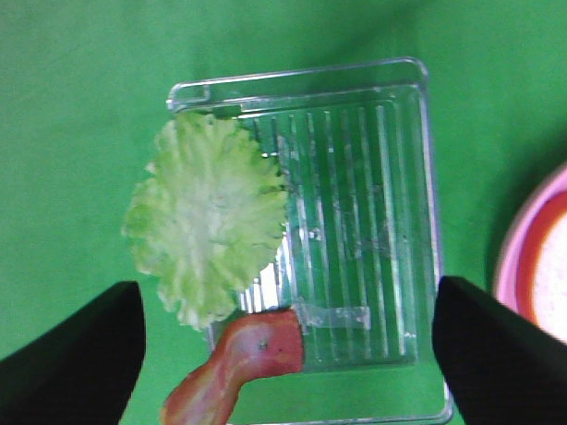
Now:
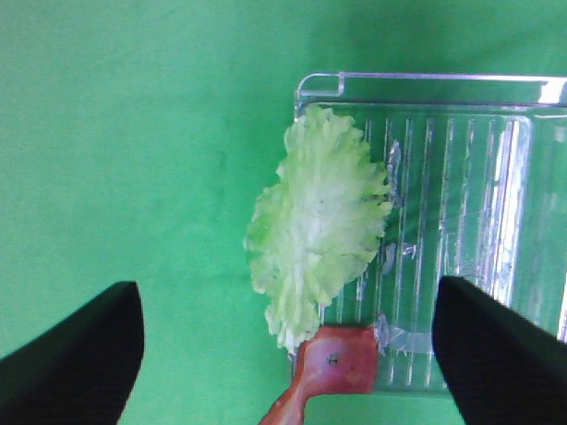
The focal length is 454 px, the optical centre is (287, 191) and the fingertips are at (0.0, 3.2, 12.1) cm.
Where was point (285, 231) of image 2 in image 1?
[171, 221]
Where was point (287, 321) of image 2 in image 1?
[187, 301]
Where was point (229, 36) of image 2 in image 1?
[122, 65]
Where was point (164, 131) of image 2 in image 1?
[81, 155]
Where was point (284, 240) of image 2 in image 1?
[171, 229]
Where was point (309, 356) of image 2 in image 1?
[239, 342]
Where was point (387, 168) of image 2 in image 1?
[278, 161]
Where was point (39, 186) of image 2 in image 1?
out of view
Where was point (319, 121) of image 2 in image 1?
[198, 125]
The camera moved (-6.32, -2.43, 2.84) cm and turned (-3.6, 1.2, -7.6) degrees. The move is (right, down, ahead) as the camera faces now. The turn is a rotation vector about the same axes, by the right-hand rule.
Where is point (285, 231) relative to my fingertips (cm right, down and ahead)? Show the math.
In image 1: (171, 221)
Lens distortion: small
With the camera's turn undone = (171, 221) rotated by (3.6, -1.2, 7.6) degrees = (160, 176)
Parallax in x = 160 − 285 = -125 px
Pixels from centre = 160 − 287 = -127 px
Depth = (focal length × move right − pixels from centre × move ahead) / parallax = (454 × (-6.32) − (-127) × 2.84) / (-125) = (-2869.28 − (-360.68)) / (-125) = -2508.6 / (-125) = 20.1 cm
Right of the camera = (x − centre x) × depth / focal length = (285 − 287) × 20.1 / 454 = -0.1 cm
Down from the camera = (y − centre y) × depth / focal length = (231 − 191) × 20.1 / 454 = 1.8 cm
Offset = (right, down, depth) − fingertips = (-0.1, 1.8, 20.1) − (0.0, 3.2, 12.1) = (-0.1, -1.4, 8.0) cm
Would closing now pinch that exact spot? no
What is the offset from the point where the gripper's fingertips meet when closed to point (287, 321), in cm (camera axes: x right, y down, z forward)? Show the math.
In image 1: (187, 301)
Lens distortion: small
With the camera's turn undone = (187, 301) rotated by (3.6, -1.2, 7.6) degrees = (167, 257)
Parallax in x = 167 − 287 = -120 px
Pixels from centre = 167 − 287 = -120 px
Depth = (focal length × move right − pixels from centre × move ahead) / parallax = (454 × (-6.32) − (-120) × 2.84) / (-120) = (-2869.28 − (-340.8)) / (-120) = -2528.48 / (-120) = 21.1 cm
Right of the camera = (x − centre x) × depth / focal length = (287 − 287) × 21.1 / 454 = 0.0 cm
Down from the camera = (y − centre y) × depth / focal length = (321 − 191) × 21.1 / 454 = 6.0 cm
Offset = (right, down, depth) − fingertips = (0.0, 6.0, 21.1) − (0.0, 3.2, 12.1) = (0.0, 2.8, 9.0) cm
Would closing now pinch that exact spot? no
